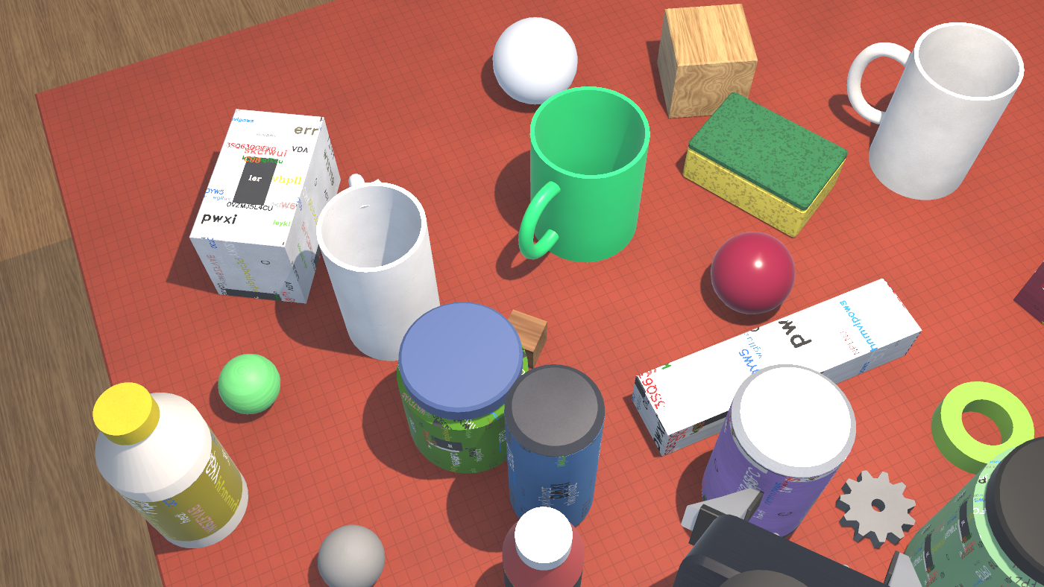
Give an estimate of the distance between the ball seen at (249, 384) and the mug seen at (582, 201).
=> About 0.246 m
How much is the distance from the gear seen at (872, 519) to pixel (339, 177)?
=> About 0.448 m
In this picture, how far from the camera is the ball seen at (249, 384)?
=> About 0.642 m
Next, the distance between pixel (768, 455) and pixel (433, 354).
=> About 0.197 m
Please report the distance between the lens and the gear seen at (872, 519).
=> About 0.618 m
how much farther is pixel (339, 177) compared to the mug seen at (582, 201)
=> About 0.100 m
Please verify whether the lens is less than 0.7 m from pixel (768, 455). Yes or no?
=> Yes
